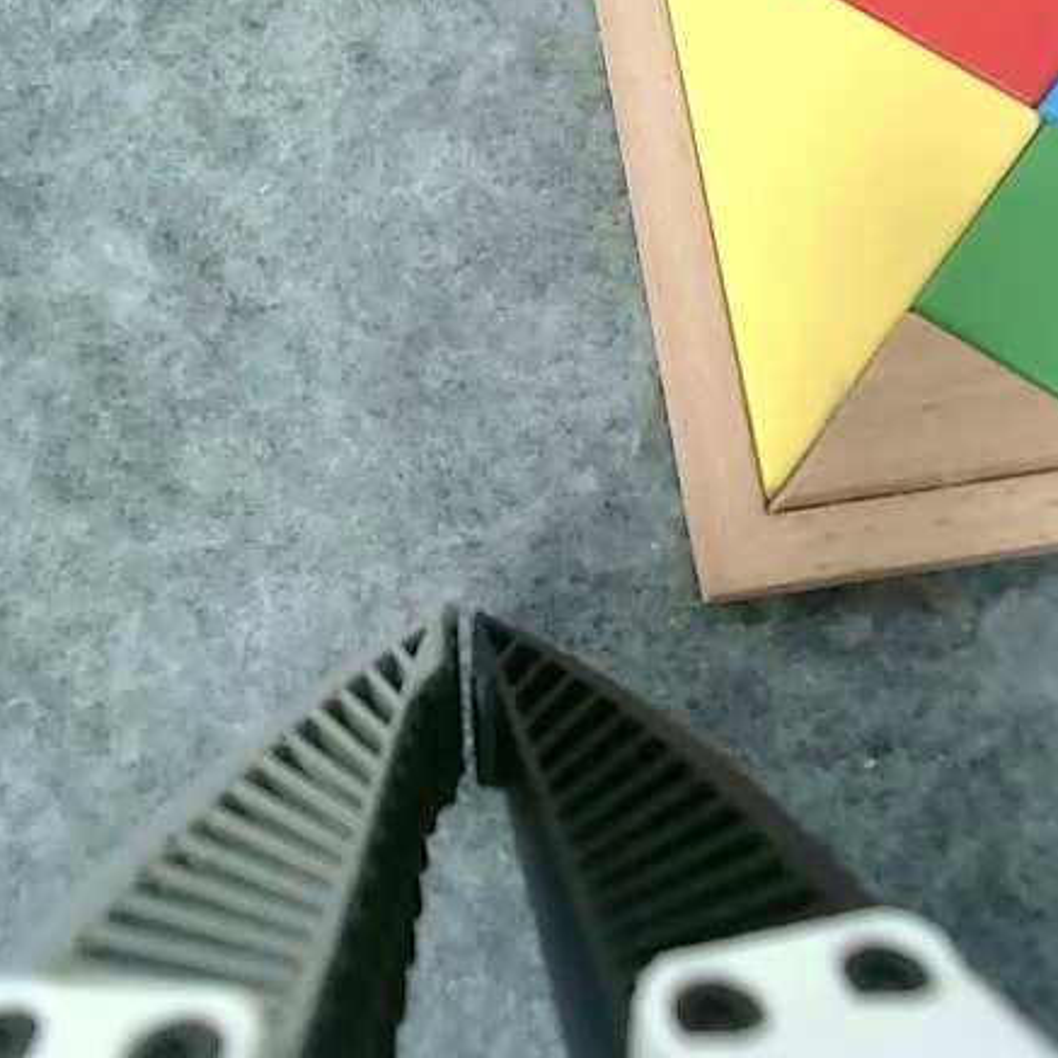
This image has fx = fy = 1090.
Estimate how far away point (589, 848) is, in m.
0.090
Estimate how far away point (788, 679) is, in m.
0.148
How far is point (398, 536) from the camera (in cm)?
15.6
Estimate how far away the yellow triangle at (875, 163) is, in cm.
15.2
